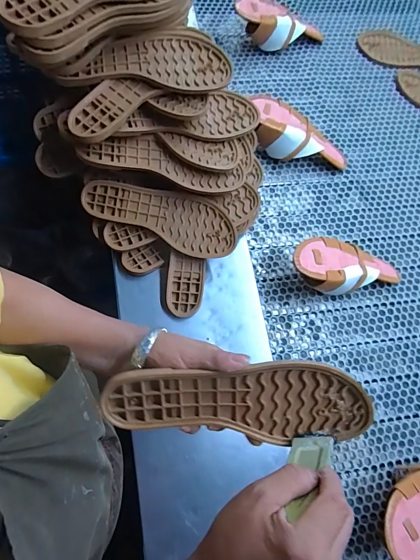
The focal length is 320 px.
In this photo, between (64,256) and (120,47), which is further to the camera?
(64,256)

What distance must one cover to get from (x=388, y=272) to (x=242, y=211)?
290 millimetres

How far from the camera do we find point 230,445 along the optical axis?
462mm

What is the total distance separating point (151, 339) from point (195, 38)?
1.451 ft

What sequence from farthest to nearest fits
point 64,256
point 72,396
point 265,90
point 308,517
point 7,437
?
point 64,256 > point 265,90 > point 72,396 > point 308,517 > point 7,437

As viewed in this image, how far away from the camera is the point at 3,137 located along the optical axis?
22.74 inches

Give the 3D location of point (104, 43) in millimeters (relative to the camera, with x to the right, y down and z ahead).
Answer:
(-150, -321, 470)

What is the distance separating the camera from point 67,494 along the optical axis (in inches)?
8.75

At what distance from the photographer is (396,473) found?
1.671 feet

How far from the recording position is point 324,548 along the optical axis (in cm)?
18.5

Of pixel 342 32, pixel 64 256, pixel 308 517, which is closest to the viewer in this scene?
pixel 308 517

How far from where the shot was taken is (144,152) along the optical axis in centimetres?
50.1

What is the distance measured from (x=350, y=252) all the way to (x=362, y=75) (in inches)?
18.08

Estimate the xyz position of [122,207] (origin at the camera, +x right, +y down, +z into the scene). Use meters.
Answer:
(-0.143, -0.111, 0.516)

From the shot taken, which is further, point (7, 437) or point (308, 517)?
point (308, 517)

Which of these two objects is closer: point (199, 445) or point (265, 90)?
point (199, 445)

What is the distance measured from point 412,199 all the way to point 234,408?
2.031 feet

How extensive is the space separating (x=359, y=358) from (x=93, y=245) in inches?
31.04

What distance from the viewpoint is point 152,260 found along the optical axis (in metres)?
0.542

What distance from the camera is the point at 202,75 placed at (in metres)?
0.488

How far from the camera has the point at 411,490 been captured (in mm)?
452

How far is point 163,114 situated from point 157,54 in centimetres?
7.8

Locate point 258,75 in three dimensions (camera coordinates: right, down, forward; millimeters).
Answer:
(97, -433, 765)
